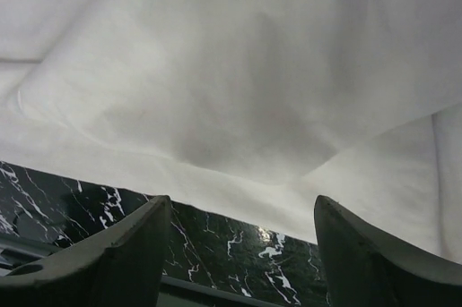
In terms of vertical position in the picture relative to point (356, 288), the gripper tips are further up.
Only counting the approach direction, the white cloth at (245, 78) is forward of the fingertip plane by 5 cm.
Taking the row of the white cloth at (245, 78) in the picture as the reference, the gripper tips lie below it.
